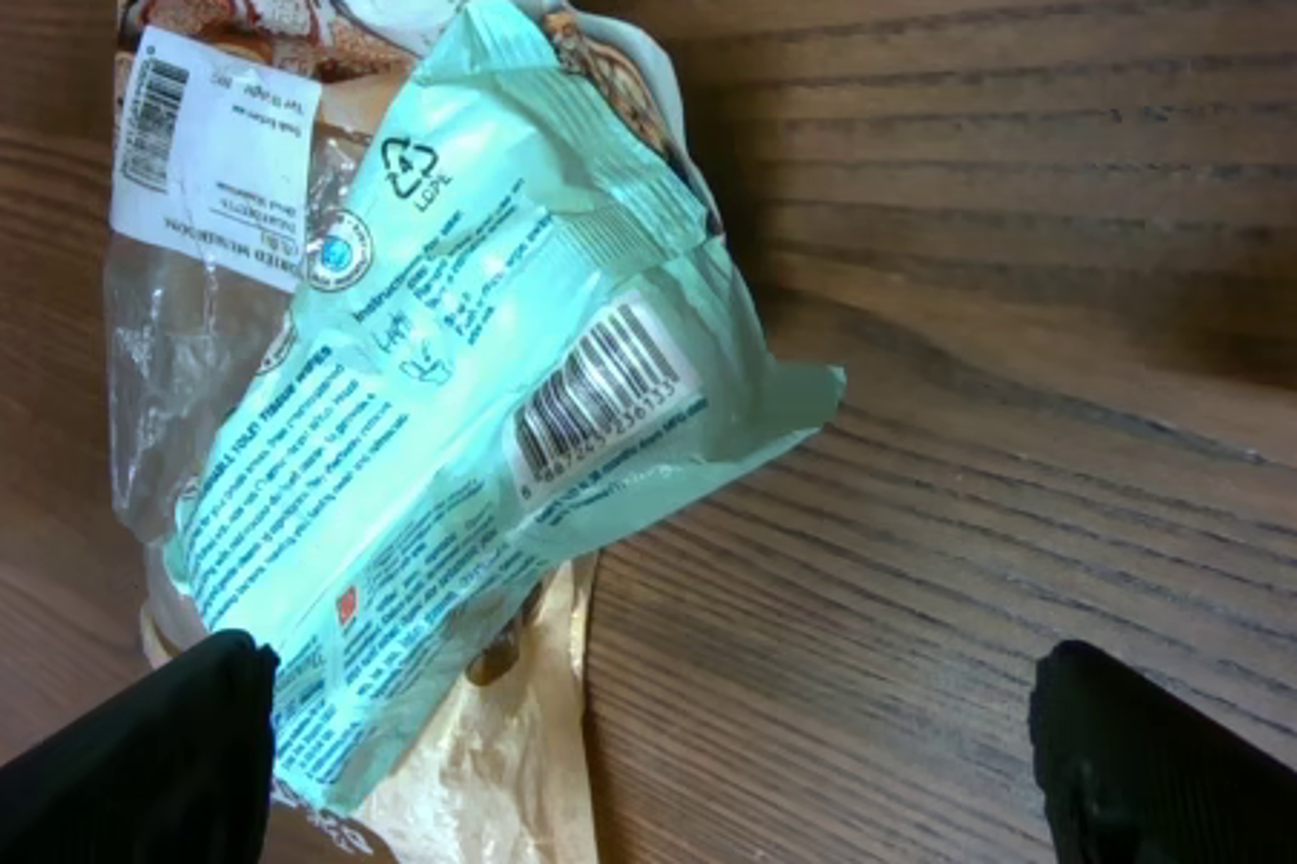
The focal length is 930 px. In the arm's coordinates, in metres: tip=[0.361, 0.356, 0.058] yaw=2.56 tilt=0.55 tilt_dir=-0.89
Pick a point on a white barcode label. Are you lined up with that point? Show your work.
White barcode label: at (618, 386)
Going straight down, the gripper lands at: (881, 471)
Offset right in the image ≈ -0.024 m
Offset up in the image ≈ 0.020 m
Image right, in the arm's axes = (cos(yaw), sin(yaw)) = (cos(2.56), sin(2.56)) = (-0.836, 0.549)
Image up, in the arm's axes = (-sin(yaw), cos(yaw)) = (-0.549, -0.836)
Move = offset right × image right + offset up × image up = -0.024 × (-0.836, 0.549) + 0.020 × (-0.549, -0.836) = (0.009, -0.030) m
Goal = tip + move = (0.361, 0.356) + (0.009, -0.030) = (0.370, 0.326) m
Distance to move = √(0.009² + (-0.030)²) = 0.031 m
Lined up (within 0.02 m)? 0.031 ≥ 0.02, so no
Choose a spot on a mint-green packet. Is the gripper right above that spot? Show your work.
Mint-green packet: at (523, 388)
Going straight down, the gripper lands at: (881, 471)
Offset right in the image ≈ -0.040 m
Offset up in the image ≈ 0.018 m
Image right, in the arm's axes = (cos(yaw), sin(yaw)) = (cos(2.56), sin(2.56)) = (-0.836, 0.549)
Image up, in the arm's axes = (-sin(yaw), cos(yaw)) = (-0.549, -0.836)
Move = offset right × image right + offset up × image up = -0.040 × (-0.836, 0.549) + 0.018 × (-0.549, -0.836) = (0.024, -0.037) m
Goal = tip + move = (0.361, 0.356) + (0.024, -0.037) = (0.385, 0.319) m
Distance to move = √(0.024² + (-0.037)²) = 0.044 m
Lined up (within 0.02 m)? 0.044 ≥ 0.02, so no
